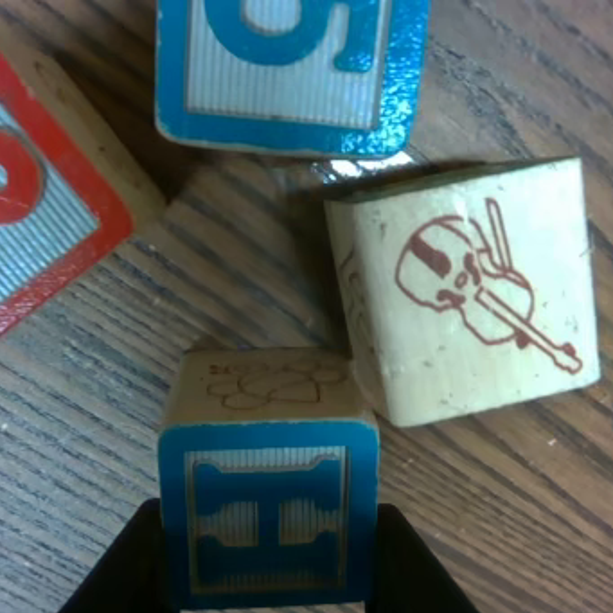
**Question:** To land on the cream-white cube at (461,243), should the blue cube at (268,441) move up or down on screen?
A. up
B. down
**Answer:** A.

**Question:** Which side of the image would the blue cube at (268,441) move toward on its way to the cream-white cube at (461,243), the left or the right?
A. right
B. left
**Answer:** A.

**Question:** Is the blue cube at (268,441) too big across to fit between gripper fingers set to 60 mm?
A. No
B. Yes
**Answer:** A.

